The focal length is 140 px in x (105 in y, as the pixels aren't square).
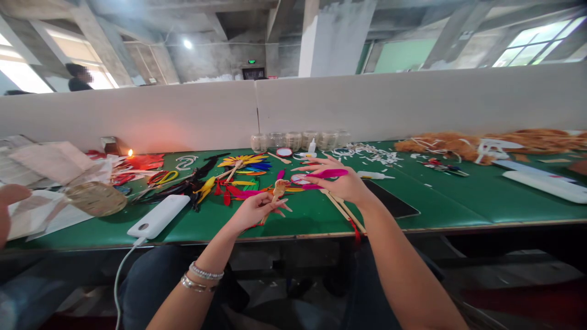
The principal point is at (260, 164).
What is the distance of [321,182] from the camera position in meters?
0.26

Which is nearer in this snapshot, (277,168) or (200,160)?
(277,168)

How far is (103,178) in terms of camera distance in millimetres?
587

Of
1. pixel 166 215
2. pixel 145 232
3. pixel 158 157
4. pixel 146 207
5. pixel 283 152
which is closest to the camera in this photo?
pixel 145 232

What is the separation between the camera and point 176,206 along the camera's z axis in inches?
15.78

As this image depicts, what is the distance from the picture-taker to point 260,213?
0.27 meters

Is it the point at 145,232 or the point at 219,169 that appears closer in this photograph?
the point at 145,232

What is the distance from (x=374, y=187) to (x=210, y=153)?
0.74 m

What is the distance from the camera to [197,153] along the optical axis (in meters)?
0.80

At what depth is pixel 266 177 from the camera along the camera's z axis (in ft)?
1.75

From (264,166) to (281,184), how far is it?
32.1cm

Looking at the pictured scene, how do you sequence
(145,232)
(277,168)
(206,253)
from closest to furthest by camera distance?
1. (206,253)
2. (145,232)
3. (277,168)

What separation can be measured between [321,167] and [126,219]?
538 millimetres

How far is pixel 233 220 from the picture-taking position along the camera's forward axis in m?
0.26

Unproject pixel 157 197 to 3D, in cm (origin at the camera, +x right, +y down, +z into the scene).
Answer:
(-33.8, 14.3, 47.5)

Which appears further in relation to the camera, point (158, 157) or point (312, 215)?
point (158, 157)

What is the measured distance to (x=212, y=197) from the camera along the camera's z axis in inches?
17.81

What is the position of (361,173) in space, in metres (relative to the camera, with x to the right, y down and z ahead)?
(0.358, 0.040, 0.509)

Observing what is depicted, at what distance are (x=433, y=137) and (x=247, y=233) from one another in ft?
3.28

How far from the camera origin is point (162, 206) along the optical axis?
15.46 inches

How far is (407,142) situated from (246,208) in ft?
2.96

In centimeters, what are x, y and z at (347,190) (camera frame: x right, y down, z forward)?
(14.2, 5.6, 23.5)

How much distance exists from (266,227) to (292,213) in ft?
0.27
